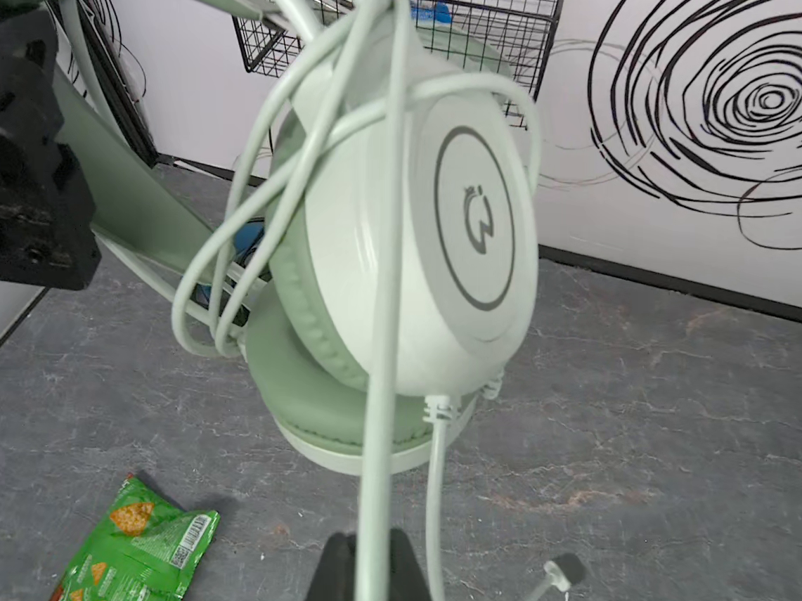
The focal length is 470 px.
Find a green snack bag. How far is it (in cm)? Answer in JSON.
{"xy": [129, 572], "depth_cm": 44.8}
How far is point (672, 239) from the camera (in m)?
0.624
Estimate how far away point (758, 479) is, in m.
0.497
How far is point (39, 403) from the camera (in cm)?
60.9
